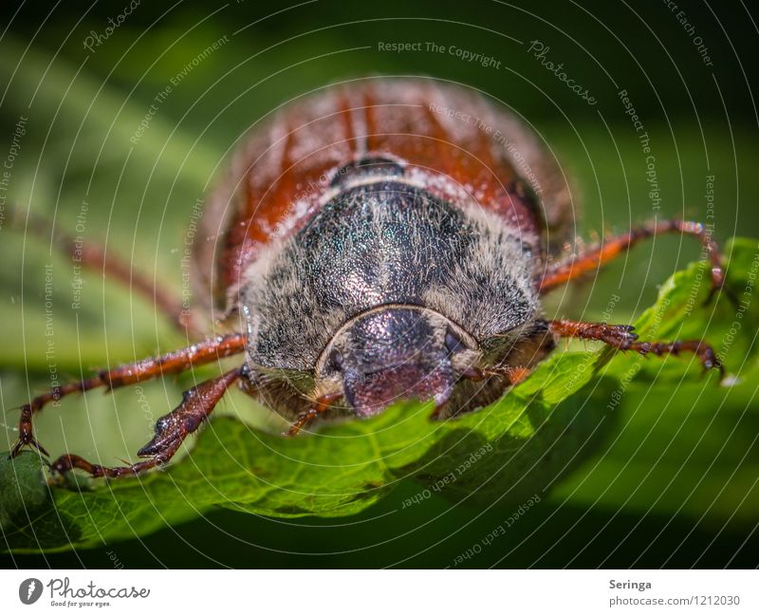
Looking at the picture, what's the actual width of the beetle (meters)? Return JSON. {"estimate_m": 0.011}
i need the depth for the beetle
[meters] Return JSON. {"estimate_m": 0.032}
